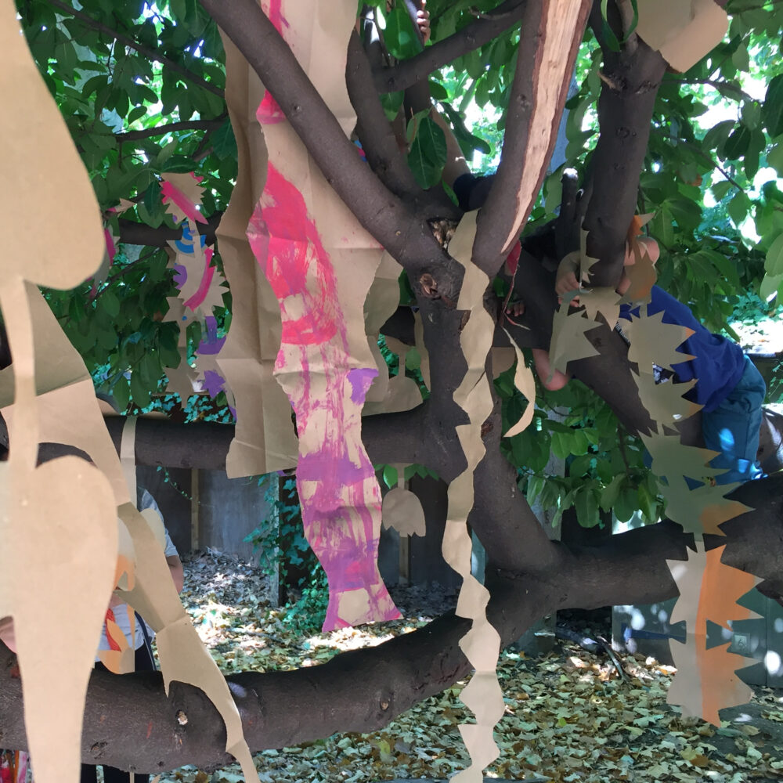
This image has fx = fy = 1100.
The tree branch seen at (619,151) is at a depth of 227 cm.
For the hanging paper streamer seen at (694,517), the width is 16 cm.
Of the hanging paper streamer seen at (694,517) and the paper with torn edge seen at (250,297), the one with the larger depth is the hanging paper streamer.
The camera's distance to the cut paper shape seen at (326,398) comes out to 172 cm.
